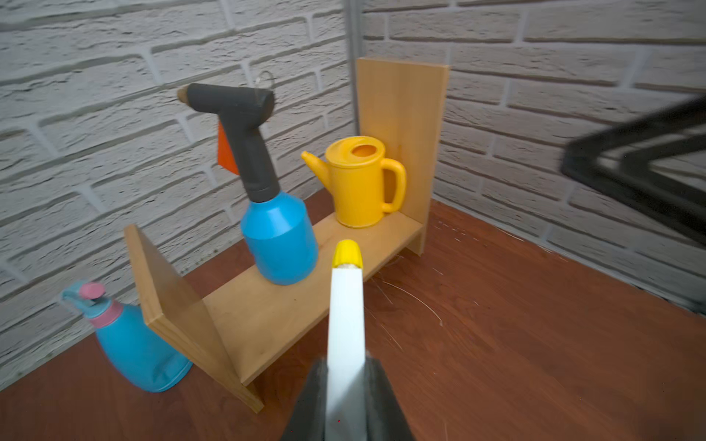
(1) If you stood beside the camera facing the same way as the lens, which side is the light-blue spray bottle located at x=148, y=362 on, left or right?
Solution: Left.
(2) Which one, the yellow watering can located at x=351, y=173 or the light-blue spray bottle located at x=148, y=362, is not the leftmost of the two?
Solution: The yellow watering can.
